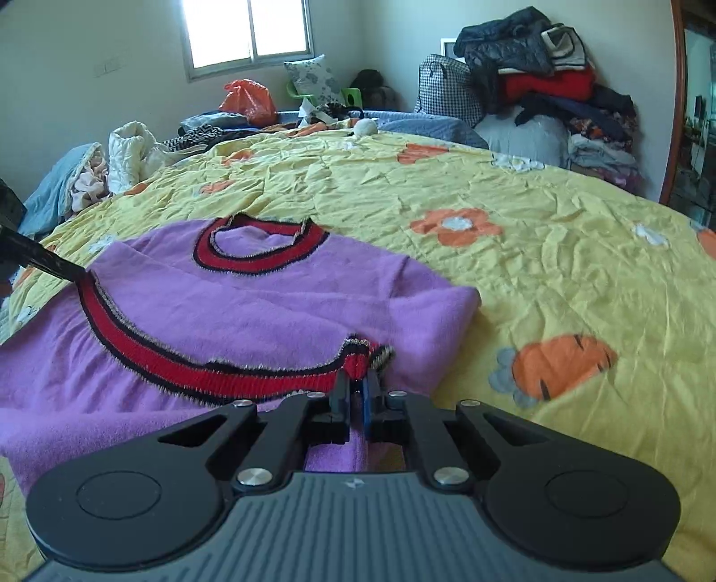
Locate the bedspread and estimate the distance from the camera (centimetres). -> (537, 278), 25.9 cm
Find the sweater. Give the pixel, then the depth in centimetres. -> (251, 308), 25.6 cm
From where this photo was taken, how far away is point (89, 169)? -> Approximately 80.4 cm.
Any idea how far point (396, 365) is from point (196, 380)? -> About 12.9 cm.
